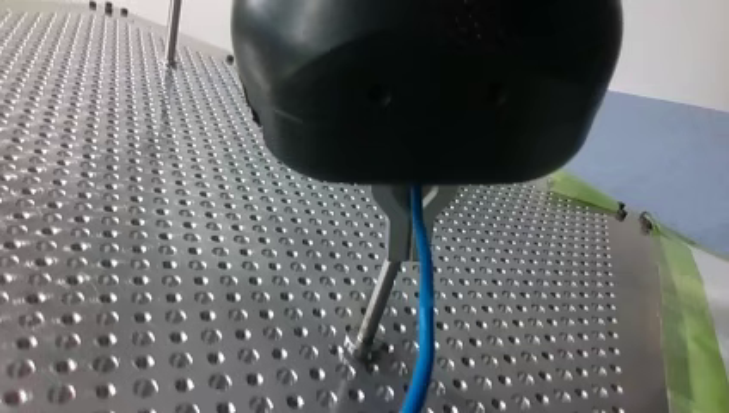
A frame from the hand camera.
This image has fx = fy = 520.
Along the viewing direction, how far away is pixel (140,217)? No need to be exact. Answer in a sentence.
Relative to the camera, pixel (140,217) sits at a depth of 31 cm.
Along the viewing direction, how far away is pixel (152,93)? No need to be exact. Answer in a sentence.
Relative to the camera, pixel (152,93) sits at a depth of 50 cm.
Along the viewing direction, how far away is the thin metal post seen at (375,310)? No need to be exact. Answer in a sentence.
Relative to the camera, the thin metal post seen at (375,310) sits at a depth of 25 cm.
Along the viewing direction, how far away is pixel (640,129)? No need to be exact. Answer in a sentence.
Relative to the camera, pixel (640,129) sits at a depth of 90 cm.
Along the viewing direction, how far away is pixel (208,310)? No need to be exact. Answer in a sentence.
Relative to the camera, pixel (208,310) sits at a depth of 25 cm.
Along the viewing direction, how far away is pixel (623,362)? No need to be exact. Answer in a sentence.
Relative to the camera, pixel (623,362) sits at a depth of 32 cm.
